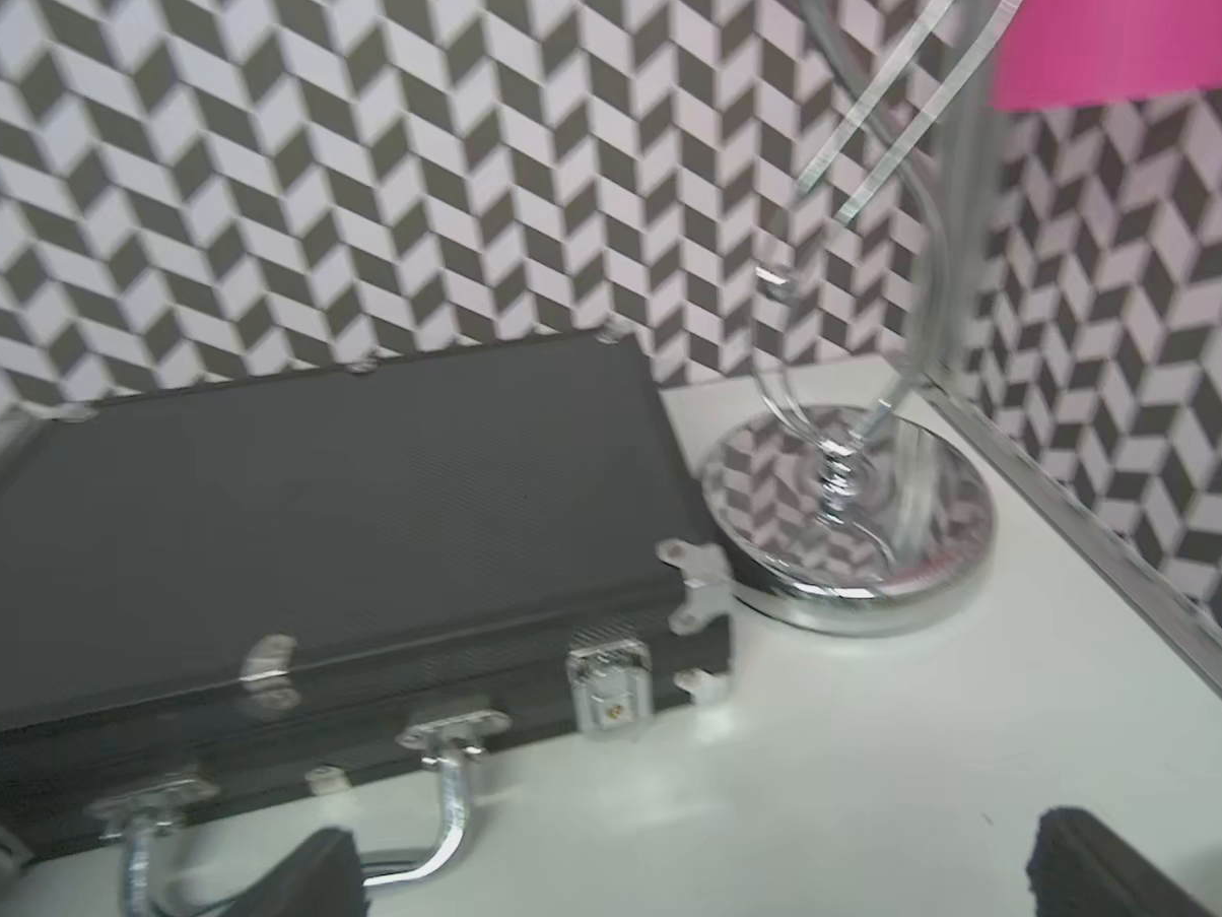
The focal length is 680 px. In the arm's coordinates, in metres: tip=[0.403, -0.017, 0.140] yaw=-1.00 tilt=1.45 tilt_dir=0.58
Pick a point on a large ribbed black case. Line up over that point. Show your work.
Large ribbed black case: pixel (424, 516)
Where the gripper would land: below the picture
Offset right in the picture: about -0.091 m
Offset up in the picture: about 0.183 m
Picture right, in the arm's axes = (cos(yaw), sin(yaw)) = (cos(-1.00), sin(-1.00)) = (0.540, -0.841)
Picture up, in the arm's axes = (-sin(yaw), cos(yaw)) = (0.841, 0.540)
Move = offset right * picture right + offset up * picture up = -0.091 * (0.540, -0.841) + 0.183 * (0.841, 0.540) = (0.105, 0.175) m
Target = tip + move = (0.403, -0.017) + (0.105, 0.175) = (0.508, 0.158) m
Distance to move = sqrt(0.105^2 + 0.175^2) = 0.204 m
Already lined up (within 0.02 m)? 0.204 >= 0.02, so no
